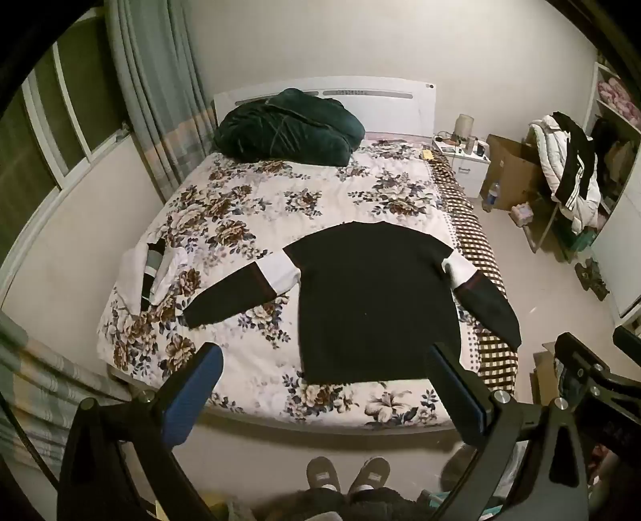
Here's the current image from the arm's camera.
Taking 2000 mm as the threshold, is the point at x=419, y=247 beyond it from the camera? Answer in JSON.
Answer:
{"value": false}
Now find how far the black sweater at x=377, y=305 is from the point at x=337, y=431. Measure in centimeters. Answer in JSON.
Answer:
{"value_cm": 41.8}
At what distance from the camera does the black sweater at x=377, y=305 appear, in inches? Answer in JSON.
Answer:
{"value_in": 29.7}
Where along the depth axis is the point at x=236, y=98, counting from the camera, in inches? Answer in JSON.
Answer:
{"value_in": 61.6}
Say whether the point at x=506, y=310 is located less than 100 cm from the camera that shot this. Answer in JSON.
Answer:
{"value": true}
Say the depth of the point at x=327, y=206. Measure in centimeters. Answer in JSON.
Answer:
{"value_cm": 109.8}
